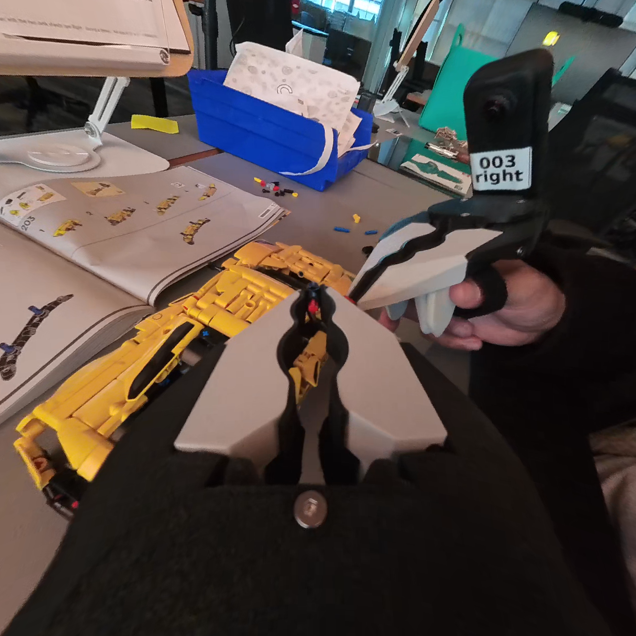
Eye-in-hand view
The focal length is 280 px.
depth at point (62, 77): 82 in
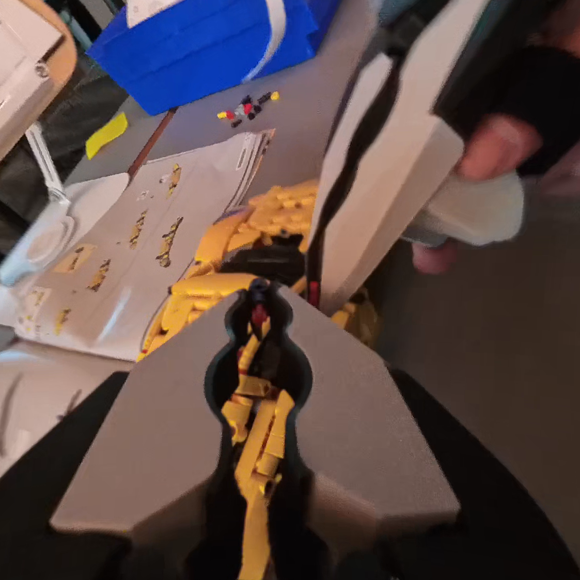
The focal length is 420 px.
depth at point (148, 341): 8 in
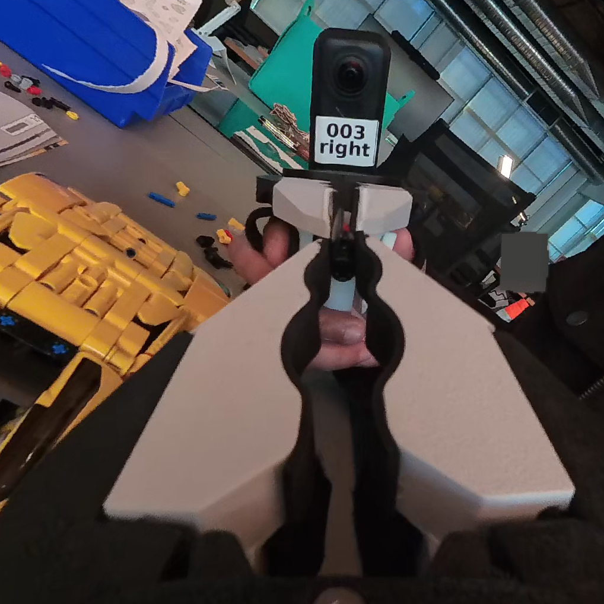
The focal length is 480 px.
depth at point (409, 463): 3 in
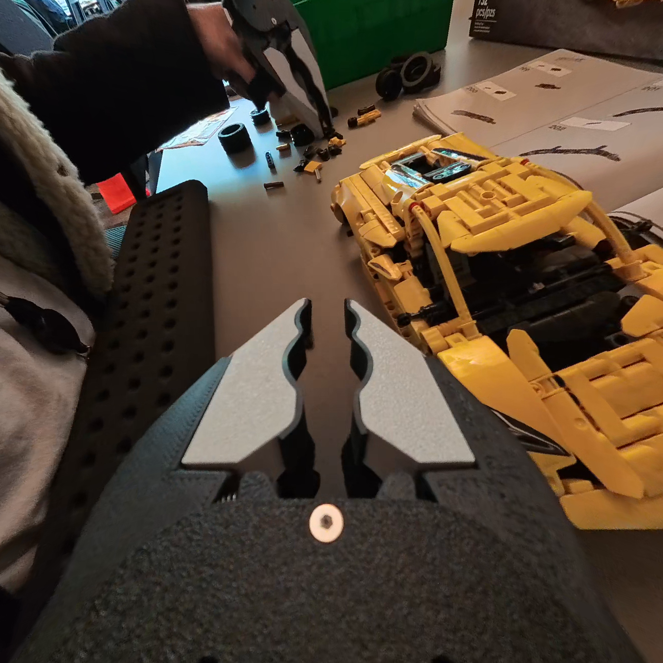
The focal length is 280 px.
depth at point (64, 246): 9 in
